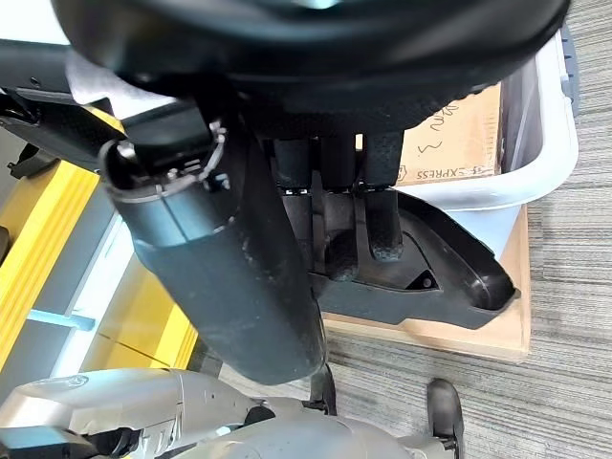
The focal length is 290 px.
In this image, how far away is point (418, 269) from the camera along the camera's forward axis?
147 mm

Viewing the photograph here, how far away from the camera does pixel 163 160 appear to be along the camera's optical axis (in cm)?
5.6

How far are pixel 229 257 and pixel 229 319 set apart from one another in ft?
0.060

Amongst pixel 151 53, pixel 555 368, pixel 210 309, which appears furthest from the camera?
pixel 555 368

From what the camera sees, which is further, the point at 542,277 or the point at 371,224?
the point at 542,277

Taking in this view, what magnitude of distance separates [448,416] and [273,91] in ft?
2.355

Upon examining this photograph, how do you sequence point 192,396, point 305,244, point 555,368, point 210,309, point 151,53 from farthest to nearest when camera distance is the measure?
point 555,368 → point 192,396 → point 305,244 → point 210,309 → point 151,53

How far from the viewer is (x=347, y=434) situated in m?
0.262

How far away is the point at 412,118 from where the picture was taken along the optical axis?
2.79 inches

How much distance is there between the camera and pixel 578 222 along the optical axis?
64.1 centimetres

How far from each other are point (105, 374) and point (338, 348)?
0.599 metres

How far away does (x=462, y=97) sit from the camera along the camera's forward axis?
59 mm

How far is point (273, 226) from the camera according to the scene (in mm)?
64

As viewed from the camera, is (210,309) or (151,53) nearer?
(151,53)

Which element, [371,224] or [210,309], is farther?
[371,224]

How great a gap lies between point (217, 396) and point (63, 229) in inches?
18.68

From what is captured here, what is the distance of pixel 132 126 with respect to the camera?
0.170ft

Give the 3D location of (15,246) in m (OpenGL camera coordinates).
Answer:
(-0.560, -0.016, -0.555)

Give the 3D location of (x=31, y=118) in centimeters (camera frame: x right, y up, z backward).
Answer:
(-10.6, 4.6, -11.1)

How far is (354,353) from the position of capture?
756 millimetres

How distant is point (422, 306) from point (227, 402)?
1.141ft

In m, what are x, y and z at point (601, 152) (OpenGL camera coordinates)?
(0.700, 0.202, -0.675)

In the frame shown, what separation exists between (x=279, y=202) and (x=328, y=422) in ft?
0.906
